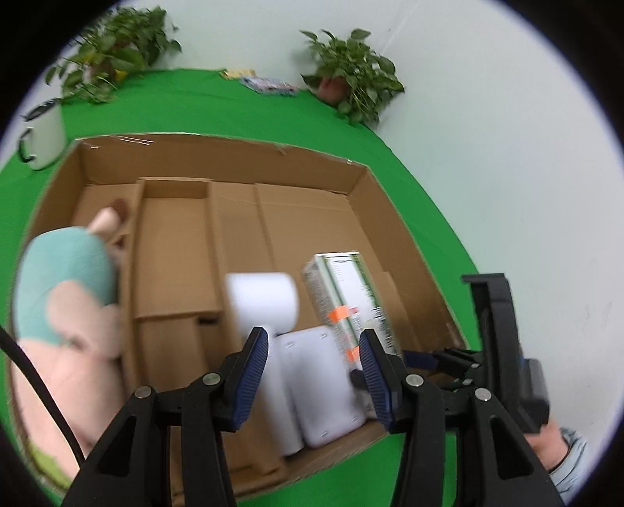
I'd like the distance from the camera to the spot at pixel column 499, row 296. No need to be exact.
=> Looks like 12 centimetres.
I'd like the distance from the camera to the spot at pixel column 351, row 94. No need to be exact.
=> Looks like 73 centimetres.
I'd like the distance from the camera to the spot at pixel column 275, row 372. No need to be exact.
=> Looks like 17 centimetres.
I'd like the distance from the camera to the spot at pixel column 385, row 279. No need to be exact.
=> Looks like 33 centimetres.
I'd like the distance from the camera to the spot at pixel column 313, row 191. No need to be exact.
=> Looks like 37 centimetres.
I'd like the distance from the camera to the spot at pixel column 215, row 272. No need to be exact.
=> Looks like 17 centimetres.
